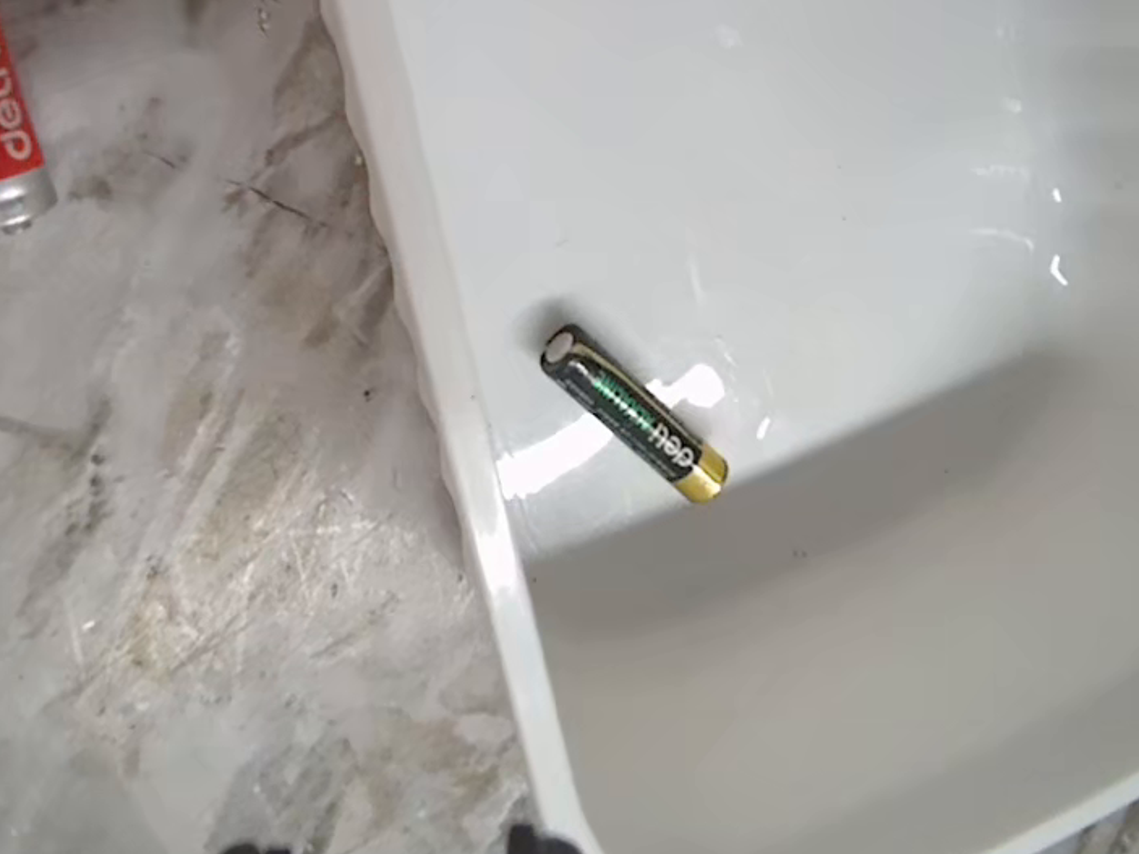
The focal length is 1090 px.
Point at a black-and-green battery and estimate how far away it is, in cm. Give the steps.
Pixel: (582, 371)
Edges: (548, 339), (720, 492)
Size in the image = sqrt((720 - 548)^2 + (492 - 339)^2) = 230 px
Actual size ≈ 4.5 cm
Distance from the camera = focal length * actual size / size in the image = 1090 * 4.5 / 230 = 21.3 cm
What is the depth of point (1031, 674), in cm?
19.6
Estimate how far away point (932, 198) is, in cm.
22.0
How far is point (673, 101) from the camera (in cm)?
19.9
